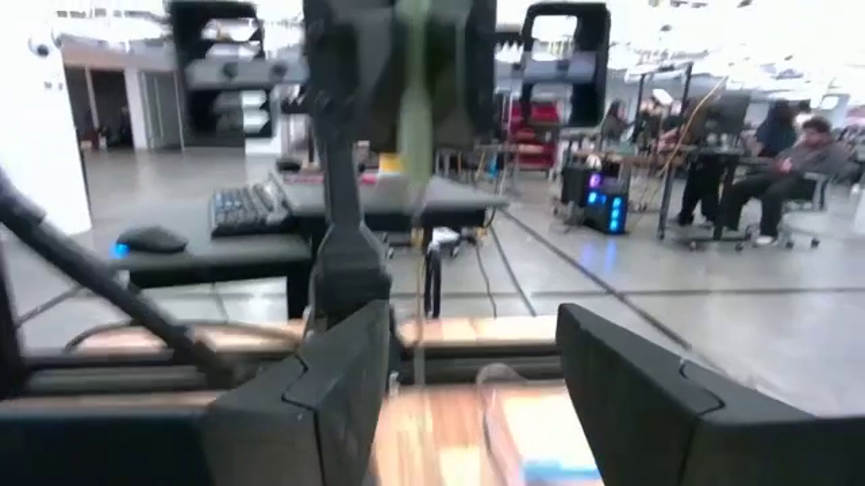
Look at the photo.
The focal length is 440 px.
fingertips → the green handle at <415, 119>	0.068m
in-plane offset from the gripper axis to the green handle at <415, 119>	left 0.016m, then up 0.044m
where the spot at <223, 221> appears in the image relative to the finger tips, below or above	above
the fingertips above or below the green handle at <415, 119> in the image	below
